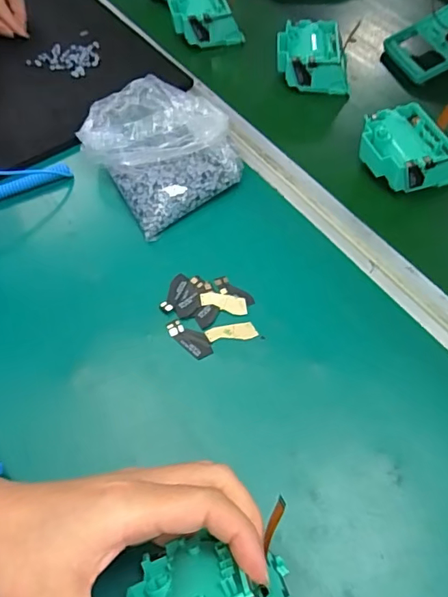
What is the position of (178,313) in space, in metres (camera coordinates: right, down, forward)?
(-0.035, 0.012, 0.372)

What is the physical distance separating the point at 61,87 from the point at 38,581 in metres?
0.496

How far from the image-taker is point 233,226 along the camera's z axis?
16.66 inches

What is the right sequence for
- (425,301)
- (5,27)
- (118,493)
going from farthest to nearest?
(5,27) → (425,301) → (118,493)

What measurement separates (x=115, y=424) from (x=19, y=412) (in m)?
0.067

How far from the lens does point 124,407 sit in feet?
1.111

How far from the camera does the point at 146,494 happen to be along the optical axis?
21.9 cm

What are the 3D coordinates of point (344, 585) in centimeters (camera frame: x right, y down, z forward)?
(6.8, 16.3, 27.2)

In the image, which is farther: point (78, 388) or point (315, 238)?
point (315, 238)

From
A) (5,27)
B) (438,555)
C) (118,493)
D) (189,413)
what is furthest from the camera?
(5,27)

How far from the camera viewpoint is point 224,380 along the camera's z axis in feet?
1.125

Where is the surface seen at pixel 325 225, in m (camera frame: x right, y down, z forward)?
(0.089, -0.064, 0.420)

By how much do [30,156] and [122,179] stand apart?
11.3cm

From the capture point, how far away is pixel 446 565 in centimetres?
27.5

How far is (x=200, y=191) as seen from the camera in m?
0.422

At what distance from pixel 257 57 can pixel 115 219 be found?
297mm

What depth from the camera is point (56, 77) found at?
0.549 m

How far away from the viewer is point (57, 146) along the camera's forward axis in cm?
47.4

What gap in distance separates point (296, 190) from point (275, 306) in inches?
5.14

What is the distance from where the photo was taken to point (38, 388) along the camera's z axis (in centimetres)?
34.4

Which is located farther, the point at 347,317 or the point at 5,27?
the point at 5,27

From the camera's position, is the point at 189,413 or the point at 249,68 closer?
the point at 189,413
